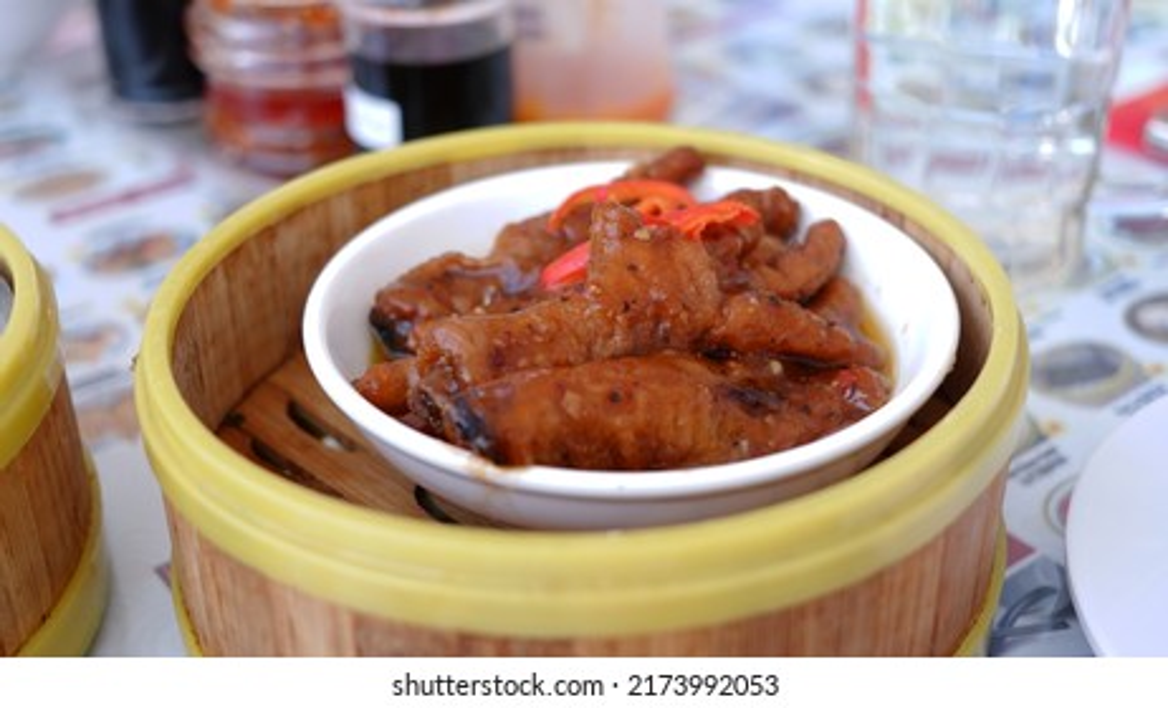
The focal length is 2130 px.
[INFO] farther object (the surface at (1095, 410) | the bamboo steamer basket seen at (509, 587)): The surface at (1095, 410).
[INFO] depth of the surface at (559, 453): 380 millimetres.
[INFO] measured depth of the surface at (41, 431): 400 millimetres.
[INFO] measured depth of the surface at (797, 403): 400 millimetres.
